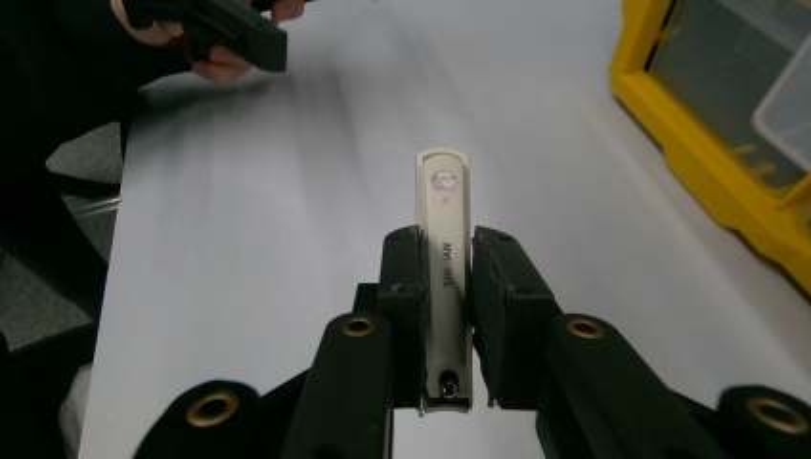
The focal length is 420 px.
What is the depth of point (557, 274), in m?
0.23
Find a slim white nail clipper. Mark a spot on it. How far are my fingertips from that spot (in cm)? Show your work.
Where the fingertips would meet: pixel (437, 253), depth ≈ 11.2 cm
Slim white nail clipper: pixel (442, 165), depth ≈ 9.7 cm
Ahead = object depth - fingertip depth = 9.7 - 11.2 = -1.5 cm
Right of the fingertips ≈ 0.0 cm
Down from the fingertips ≈ -2.1 cm
Total distance = √(ahead² + right² + down²) = √((-1.5)² + 0.0² + (-2.1)²) = 2.6 cm
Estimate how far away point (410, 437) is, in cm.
19.3
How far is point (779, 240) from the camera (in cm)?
20.4
